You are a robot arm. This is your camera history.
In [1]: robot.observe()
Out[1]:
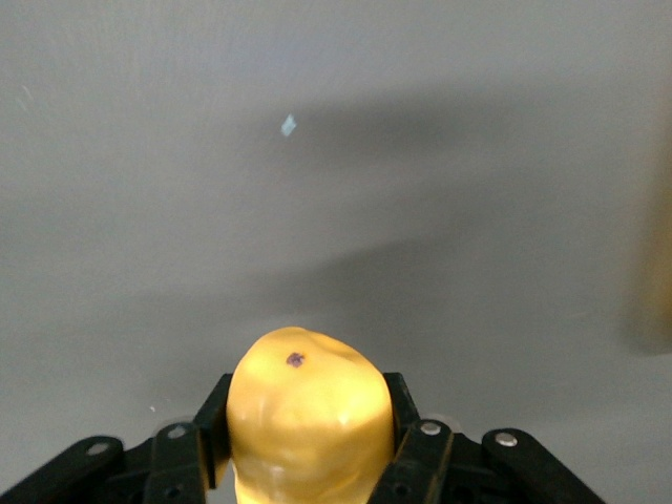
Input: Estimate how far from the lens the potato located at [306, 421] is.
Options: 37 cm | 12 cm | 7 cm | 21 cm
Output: 12 cm
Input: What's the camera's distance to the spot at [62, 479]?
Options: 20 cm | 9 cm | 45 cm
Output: 9 cm
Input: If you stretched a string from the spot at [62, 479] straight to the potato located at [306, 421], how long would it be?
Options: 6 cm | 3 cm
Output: 6 cm
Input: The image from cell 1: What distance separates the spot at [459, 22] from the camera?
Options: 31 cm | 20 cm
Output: 20 cm
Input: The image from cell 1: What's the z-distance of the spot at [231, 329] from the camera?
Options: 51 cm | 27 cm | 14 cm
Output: 27 cm
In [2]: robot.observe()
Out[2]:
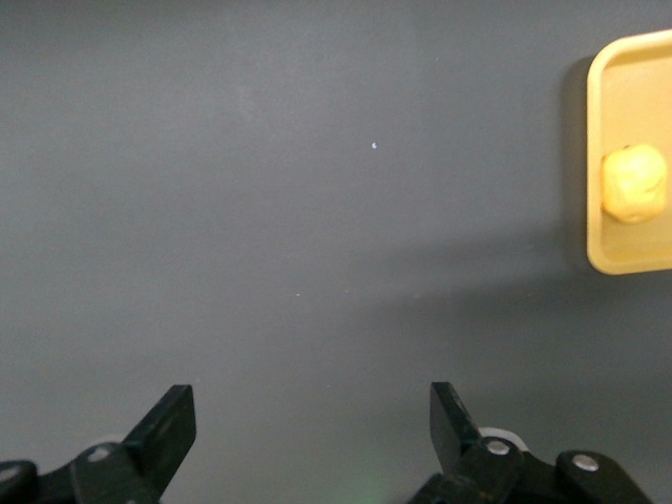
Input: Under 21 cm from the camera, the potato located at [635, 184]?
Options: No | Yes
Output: No
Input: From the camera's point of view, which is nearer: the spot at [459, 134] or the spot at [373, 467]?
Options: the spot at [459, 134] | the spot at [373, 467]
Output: the spot at [459, 134]
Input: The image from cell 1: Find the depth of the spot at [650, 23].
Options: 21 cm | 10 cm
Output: 21 cm
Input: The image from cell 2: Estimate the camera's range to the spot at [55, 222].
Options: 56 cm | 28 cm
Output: 56 cm
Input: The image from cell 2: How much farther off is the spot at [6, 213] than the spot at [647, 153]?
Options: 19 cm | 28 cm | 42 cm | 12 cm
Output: 12 cm
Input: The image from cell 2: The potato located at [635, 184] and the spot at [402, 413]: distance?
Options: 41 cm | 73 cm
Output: 41 cm
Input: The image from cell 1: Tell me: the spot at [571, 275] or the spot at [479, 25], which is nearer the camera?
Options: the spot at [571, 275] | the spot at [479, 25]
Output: the spot at [479, 25]
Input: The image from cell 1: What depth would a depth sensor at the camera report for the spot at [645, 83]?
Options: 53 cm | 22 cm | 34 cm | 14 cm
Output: 22 cm
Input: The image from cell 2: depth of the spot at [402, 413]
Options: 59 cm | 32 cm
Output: 59 cm
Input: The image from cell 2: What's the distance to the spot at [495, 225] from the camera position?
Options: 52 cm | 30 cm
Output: 52 cm
